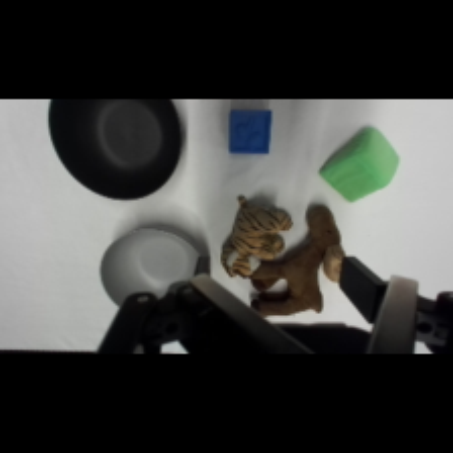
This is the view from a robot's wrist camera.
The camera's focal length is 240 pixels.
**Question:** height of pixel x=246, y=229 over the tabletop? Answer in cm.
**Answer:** 4.5 centimeters

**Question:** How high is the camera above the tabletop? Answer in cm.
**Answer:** 41.3 centimeters

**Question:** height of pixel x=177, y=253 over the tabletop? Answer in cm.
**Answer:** 0.0 centimeters

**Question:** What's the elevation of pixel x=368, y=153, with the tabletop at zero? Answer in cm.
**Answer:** 4.4 centimeters

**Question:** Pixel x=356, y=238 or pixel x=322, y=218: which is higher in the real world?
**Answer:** pixel x=322, y=218

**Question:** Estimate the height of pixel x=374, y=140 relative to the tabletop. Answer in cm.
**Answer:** 2.6 centimeters

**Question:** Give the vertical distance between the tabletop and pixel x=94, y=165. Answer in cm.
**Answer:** 2.5 centimeters

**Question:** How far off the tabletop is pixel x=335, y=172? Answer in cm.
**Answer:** 2.3 centimeters

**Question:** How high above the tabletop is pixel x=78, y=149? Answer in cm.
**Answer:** 3.0 centimeters

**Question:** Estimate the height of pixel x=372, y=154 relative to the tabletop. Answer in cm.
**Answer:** 4.1 centimeters

